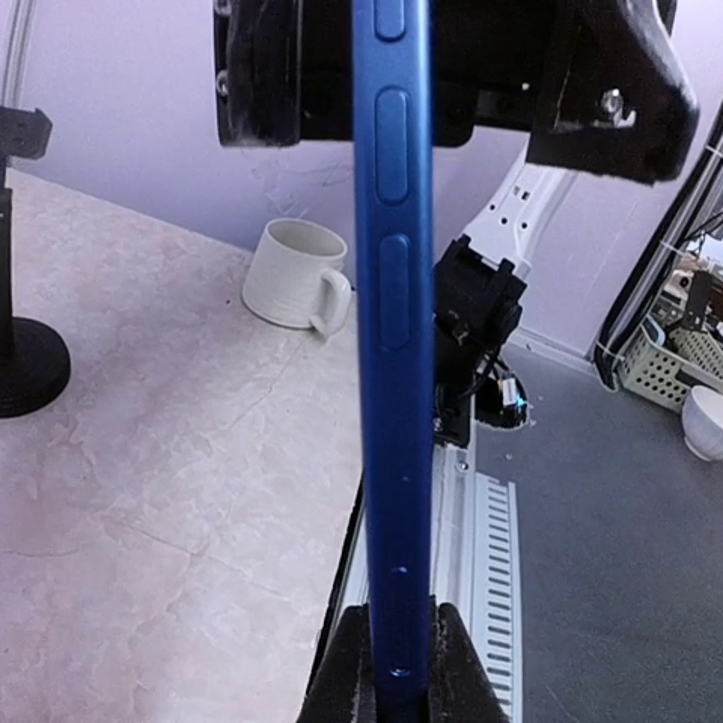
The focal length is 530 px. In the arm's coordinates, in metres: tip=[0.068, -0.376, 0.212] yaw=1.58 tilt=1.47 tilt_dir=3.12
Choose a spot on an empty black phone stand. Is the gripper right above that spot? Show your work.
Empty black phone stand: at (2, 362)
Spot straight below the gripper: below the image
Gap right in the image ≈ -0.258 m
Gap up in the image ≈ 0.234 m
Image right, in the arm's axes = (cos(yaw), sin(yaw)) = (cos(1.58), sin(1.58)) = (-0.009, 1.000)
Image up, in the arm's axes = (-sin(yaw), cos(yaw)) = (-1.000, -0.009)
Move = gap right * image right + gap up * image up = -0.258 * (-0.009, 1.000) + 0.234 * (-1.000, -0.009) = (-0.232, -0.260) m
New position = tip + move = (0.068, -0.376) + (-0.232, -0.260) = (-0.164, -0.636) m
Distance to move = sqrt((-0.232)^2 + (-0.260)^2) = 0.348 m
Lined up (within 0.02 m)? 0.348 >= 0.02, so no
